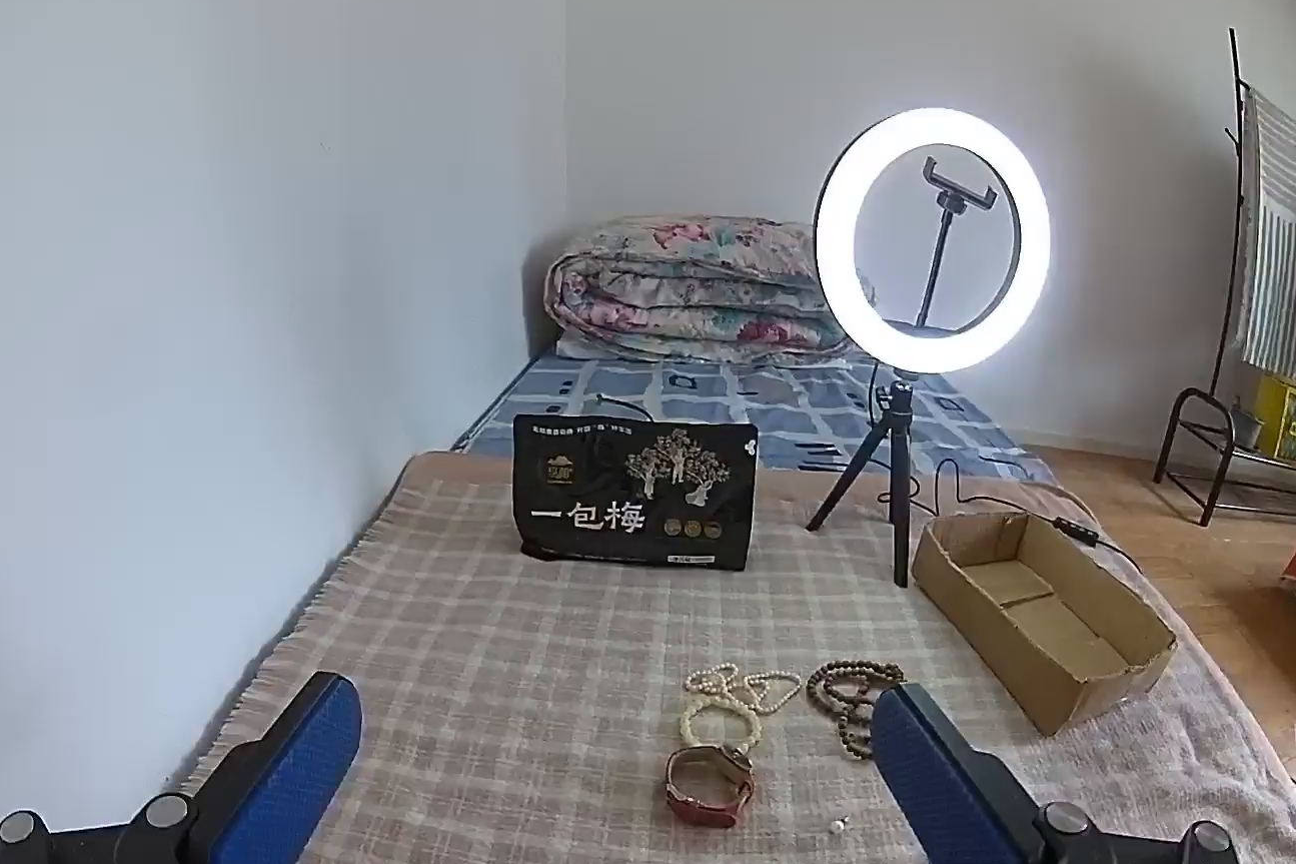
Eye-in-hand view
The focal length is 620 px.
At its longest, the black printed bag measures roughly 233 mm.
Side to side, the width of the black printed bag is about 140 mm.
Taking depth into account, the red-strapped watch located at (727, 762) and the black printed bag located at (598, 487) are 302 mm apart.
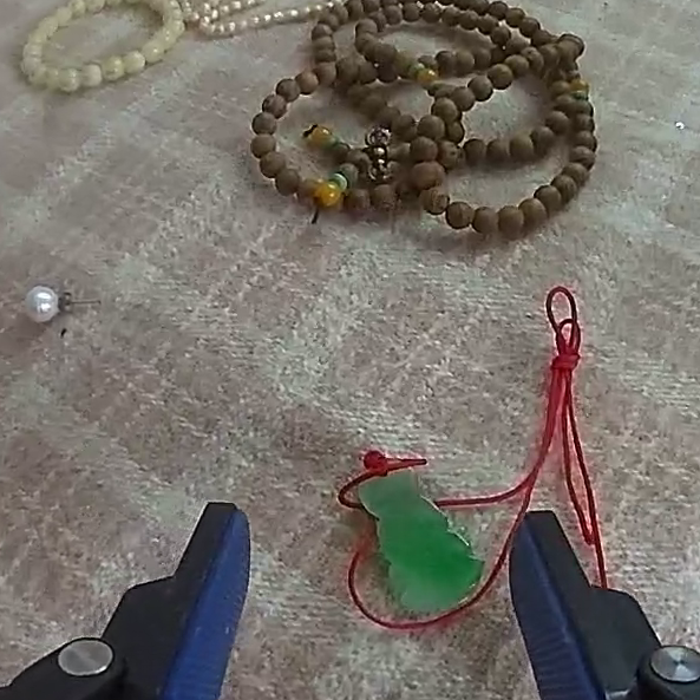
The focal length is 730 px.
Side to side, the width of the green jade pendant is about 15 mm.
